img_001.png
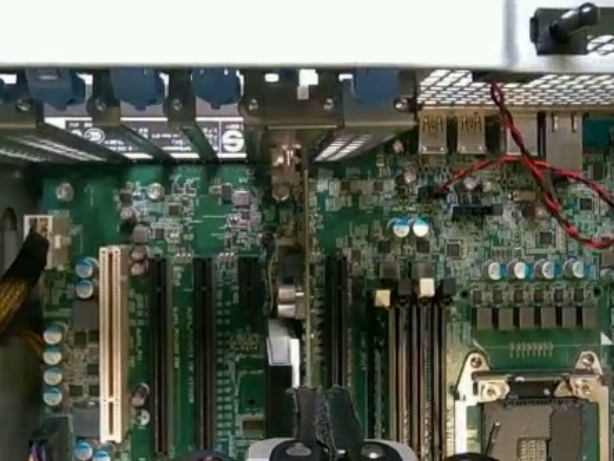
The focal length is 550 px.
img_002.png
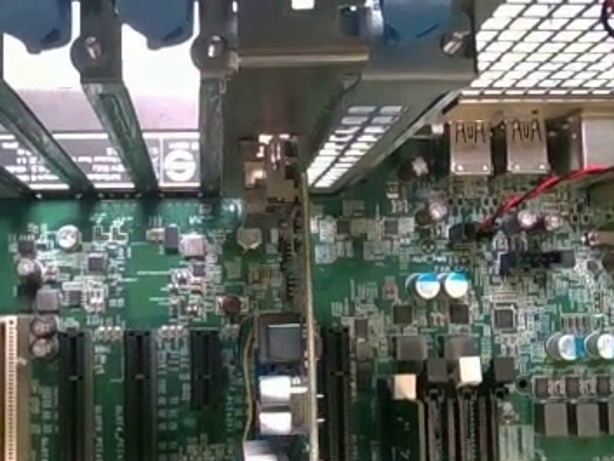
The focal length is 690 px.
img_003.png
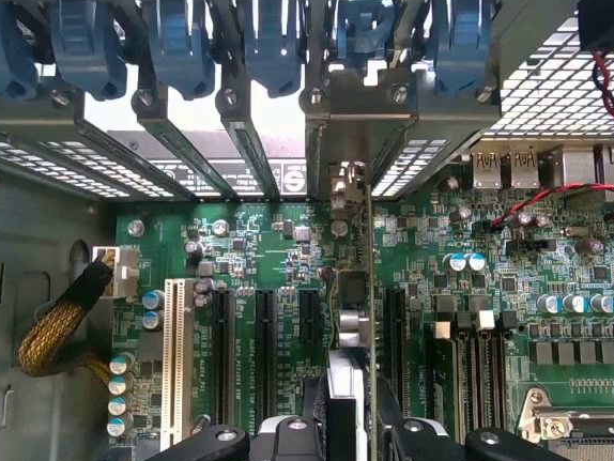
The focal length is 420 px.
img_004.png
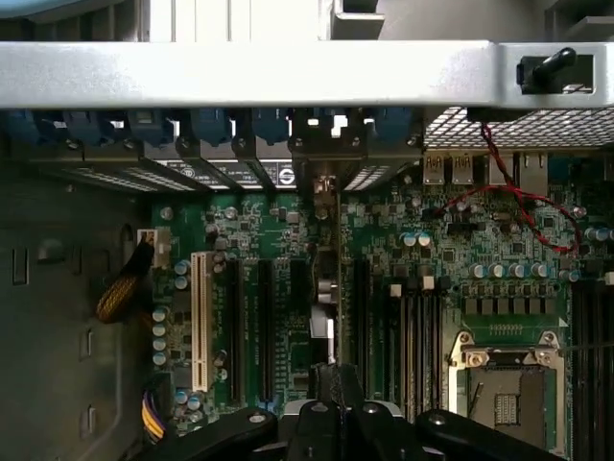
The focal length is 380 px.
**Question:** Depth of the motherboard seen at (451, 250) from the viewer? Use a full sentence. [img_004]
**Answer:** From where the picture was taken, the motherboard seen at (451, 250) is about 247 mm away.

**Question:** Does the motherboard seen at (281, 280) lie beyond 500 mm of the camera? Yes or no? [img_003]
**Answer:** no

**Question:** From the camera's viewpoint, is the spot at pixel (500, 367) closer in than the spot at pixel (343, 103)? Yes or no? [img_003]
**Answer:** no

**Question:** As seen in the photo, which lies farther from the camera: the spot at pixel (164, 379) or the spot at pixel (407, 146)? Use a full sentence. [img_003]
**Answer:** Of the spot at pixel (164, 379) and the spot at pixel (407, 146), the camera is farther from the spot at pixel (164, 379).

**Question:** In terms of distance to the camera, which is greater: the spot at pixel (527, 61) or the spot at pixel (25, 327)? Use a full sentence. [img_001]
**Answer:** For the spot at pixel (527, 61) versus the spot at pixel (25, 327), the deeper object is the spot at pixel (25, 327).

